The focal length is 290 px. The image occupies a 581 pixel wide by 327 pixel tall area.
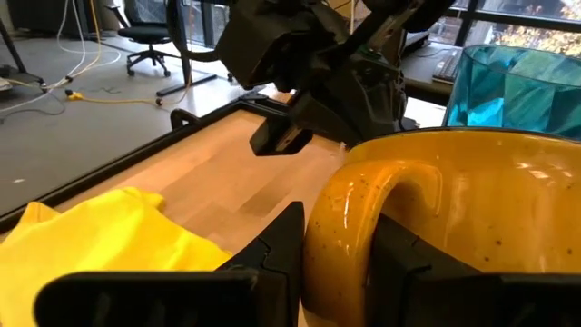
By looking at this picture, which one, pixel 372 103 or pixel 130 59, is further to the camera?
pixel 130 59

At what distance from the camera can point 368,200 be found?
3.18 inches

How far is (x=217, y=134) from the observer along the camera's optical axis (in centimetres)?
69.4

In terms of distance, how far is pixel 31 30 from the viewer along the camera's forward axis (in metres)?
4.071

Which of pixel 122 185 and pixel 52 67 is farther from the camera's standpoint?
pixel 52 67

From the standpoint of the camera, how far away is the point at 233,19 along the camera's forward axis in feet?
0.579

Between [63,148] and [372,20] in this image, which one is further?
[63,148]

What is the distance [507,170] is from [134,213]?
0.444 metres

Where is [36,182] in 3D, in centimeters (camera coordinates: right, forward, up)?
(-163.9, 185.9, -10.4)

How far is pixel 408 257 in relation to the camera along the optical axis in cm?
6.4

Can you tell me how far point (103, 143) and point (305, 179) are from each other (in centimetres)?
225.9

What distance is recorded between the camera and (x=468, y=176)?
3.67 inches

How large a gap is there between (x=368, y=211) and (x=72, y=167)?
2465mm

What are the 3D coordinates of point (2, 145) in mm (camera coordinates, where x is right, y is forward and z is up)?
(-2153, 2155, 149)

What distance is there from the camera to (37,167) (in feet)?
6.488

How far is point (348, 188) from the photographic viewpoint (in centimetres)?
8.6

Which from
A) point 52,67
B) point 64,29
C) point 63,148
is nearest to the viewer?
point 63,148

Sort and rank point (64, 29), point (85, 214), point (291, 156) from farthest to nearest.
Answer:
point (64, 29) → point (291, 156) → point (85, 214)

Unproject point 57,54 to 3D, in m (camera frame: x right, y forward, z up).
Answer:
(-3.131, 3.865, 1.488)

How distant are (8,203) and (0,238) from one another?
1780mm

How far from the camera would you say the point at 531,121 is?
0.180m

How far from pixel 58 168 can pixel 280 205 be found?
215.9 cm
